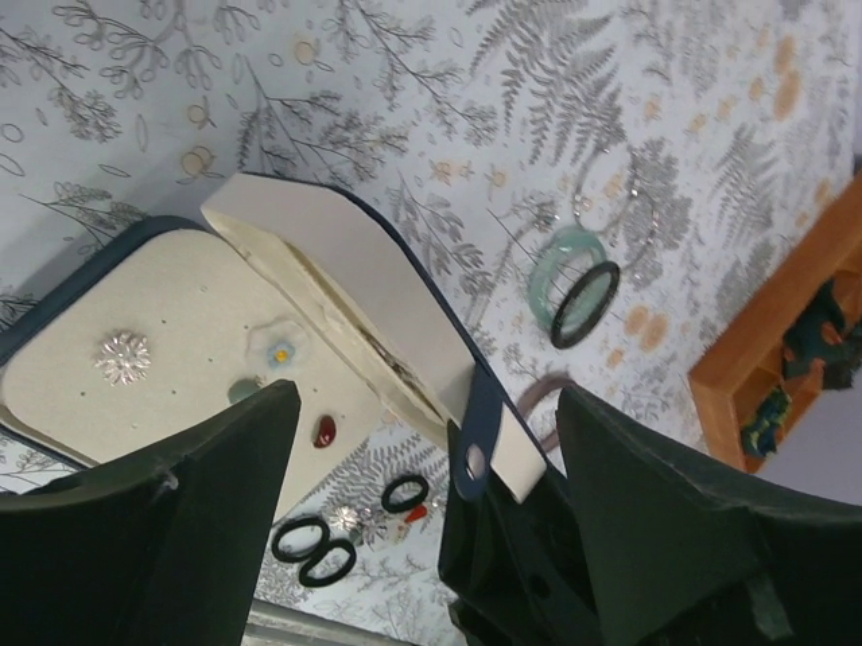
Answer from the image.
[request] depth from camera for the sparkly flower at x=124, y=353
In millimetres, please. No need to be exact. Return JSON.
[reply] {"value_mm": 206}
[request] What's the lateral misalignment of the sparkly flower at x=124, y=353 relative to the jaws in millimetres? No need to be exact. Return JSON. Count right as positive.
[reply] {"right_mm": -119}
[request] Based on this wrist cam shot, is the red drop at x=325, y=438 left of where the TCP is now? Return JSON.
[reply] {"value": true}
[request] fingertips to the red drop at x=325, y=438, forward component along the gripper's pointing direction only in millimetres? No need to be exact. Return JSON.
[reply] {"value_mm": 51}
